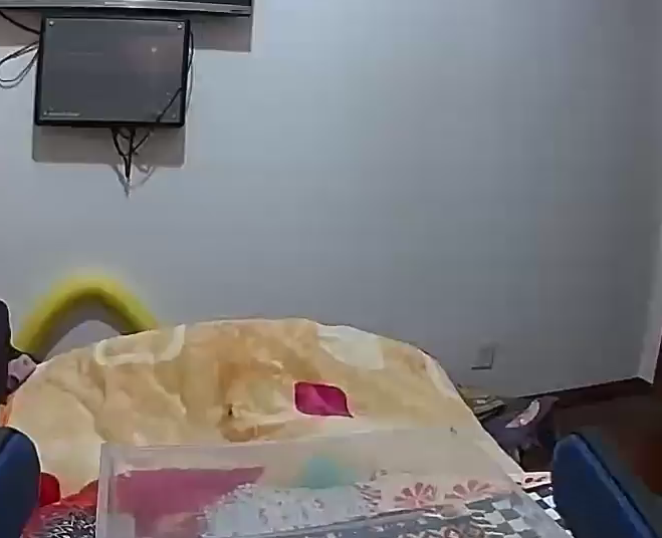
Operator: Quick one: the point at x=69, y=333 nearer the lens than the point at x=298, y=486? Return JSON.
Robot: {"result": false}
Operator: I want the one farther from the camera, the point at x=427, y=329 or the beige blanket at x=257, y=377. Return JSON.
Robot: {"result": "point at x=427, y=329"}
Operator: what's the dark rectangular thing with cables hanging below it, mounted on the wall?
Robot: a flat screen or panel
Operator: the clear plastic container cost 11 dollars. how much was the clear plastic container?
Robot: 11 dollars
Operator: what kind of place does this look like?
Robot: it's an indoor room with a plain, pale wall.
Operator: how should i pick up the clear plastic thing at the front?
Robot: gently, by its edges, keeping it level
